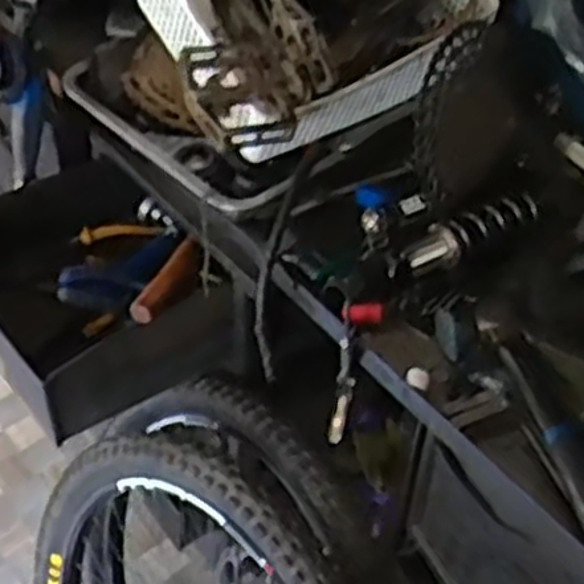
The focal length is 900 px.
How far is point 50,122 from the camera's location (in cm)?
123.3

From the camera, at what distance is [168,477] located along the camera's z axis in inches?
41.70

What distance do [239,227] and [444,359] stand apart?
0.828ft

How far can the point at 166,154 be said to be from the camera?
35.38 inches

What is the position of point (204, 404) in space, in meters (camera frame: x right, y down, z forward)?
(-0.112, 0.146, 1.164)

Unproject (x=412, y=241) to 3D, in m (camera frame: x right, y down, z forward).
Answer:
(0.120, -0.049, 0.899)

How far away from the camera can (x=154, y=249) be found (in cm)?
121.2

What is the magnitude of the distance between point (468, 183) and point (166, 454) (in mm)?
463

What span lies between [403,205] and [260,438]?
0.342m

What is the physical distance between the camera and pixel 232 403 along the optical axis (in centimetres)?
111.3

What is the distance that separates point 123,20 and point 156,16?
24.0cm

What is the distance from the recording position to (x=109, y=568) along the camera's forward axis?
139.7cm

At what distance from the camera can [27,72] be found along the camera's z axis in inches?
44.72

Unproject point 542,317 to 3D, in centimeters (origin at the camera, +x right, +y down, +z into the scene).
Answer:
(23.4, 2.4, 83.0)

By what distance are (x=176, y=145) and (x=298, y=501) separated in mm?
429

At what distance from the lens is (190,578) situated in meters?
1.559

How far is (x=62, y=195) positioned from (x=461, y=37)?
0.584 meters

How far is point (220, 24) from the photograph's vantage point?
0.986 meters
